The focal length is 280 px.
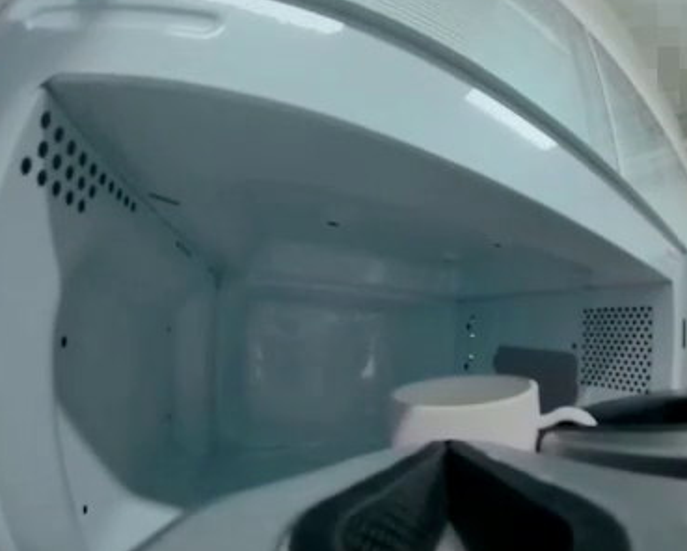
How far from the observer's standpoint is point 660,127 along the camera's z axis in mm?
1151

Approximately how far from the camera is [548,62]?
0.695 metres

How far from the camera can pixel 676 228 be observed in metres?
0.988

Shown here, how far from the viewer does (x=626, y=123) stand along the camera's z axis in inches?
34.24

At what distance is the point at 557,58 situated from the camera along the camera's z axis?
722mm

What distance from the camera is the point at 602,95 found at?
0.803m

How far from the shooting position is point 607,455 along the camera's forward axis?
0.059 m
